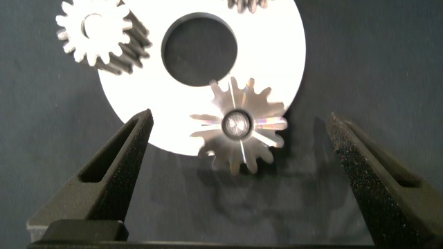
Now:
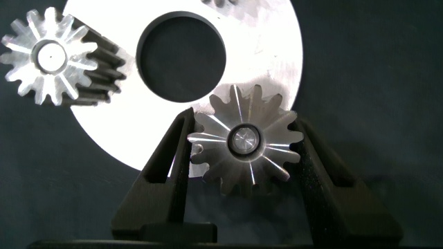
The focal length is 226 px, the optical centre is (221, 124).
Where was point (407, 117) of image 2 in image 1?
[425, 120]
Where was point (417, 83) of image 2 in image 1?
[433, 88]
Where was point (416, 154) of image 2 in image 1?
[435, 155]
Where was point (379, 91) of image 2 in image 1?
[396, 96]
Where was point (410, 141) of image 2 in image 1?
[428, 143]
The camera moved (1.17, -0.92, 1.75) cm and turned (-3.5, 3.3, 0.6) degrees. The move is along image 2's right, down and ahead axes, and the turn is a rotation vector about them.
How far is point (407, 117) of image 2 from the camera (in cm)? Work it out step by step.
Same point in image 1: (425, 120)
Lens distortion: small
Without the rotation = (425, 120) rotated by (3.5, -3.3, -0.6) degrees = (403, 105)
Disparity in y = 105 − 117 = -12 px
Pixels from centre = 105 − 124 = -19 px
Depth = (focal length × move down − pixels from centre × move ahead) ÷ disparity = (226 × (-0.92) − (-19) × 1.75) ÷ (-12) = (-207.92 − (-33.25)) ÷ (-12) = -174.67 ÷ (-12) = 14.6 cm
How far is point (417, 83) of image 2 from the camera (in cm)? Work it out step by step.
Same point in image 1: (433, 88)
Lens distortion: small
Without the rotation = (433, 88) rotated by (3.5, -3.3, -0.6) degrees = (412, 74)
Disparity in y = 74 − 83 = -9 px, too small to triangulate
Depth by eye ≈ 13.9 cm
